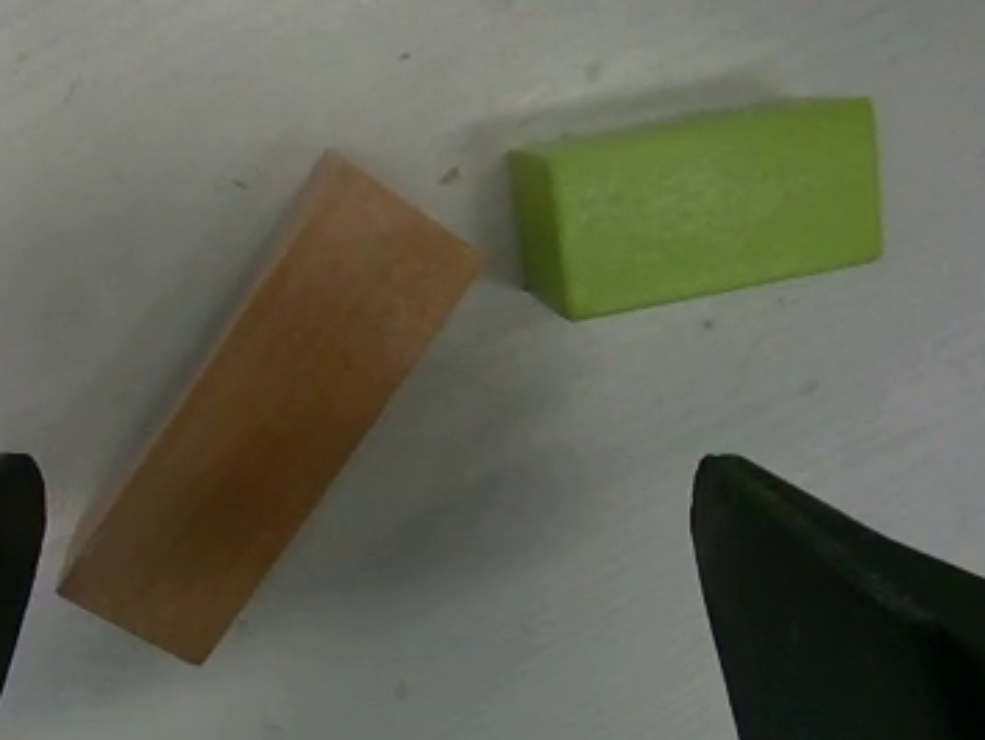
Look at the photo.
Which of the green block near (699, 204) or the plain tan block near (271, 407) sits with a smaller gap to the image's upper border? the green block
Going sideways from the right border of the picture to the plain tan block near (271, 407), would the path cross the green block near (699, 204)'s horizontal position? yes
